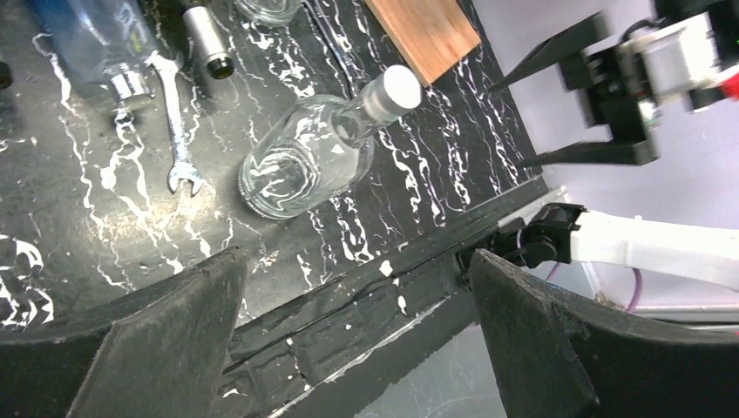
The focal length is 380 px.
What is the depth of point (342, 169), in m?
0.333
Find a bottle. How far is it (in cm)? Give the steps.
Position in the image: (308, 160)
Edge pixels: (295, 104), (364, 173)
Span in pixels = √((364 - 295)² + (173 - 104)²) = 98 px
True span ≈ 8.9 cm
Distance = focal length · true span / span in pixels = 380 · 8.9 / 98 = 34.5 cm
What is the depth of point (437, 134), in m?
0.638
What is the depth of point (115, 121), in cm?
37.2
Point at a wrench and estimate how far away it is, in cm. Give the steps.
Position in the image: (183, 171)
Edge pixels: (165, 58), (185, 180)
Span in pixels = √((185 - 165)² + (180 - 58)²) = 124 px
True span ≈ 13.9 cm
Distance = focal length · true span / span in pixels = 380 · 13.9 / 124 = 42.6 cm
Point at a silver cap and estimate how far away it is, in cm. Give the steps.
Position in the image: (132, 91)
Edge pixels: (122, 73), (140, 108)
Span in pixels = √((140 - 122)² + (108 - 73)²) = 39 px
True span ≈ 3.6 cm
Distance = focal length · true span / span in pixels = 380 · 3.6 / 39 = 35.1 cm
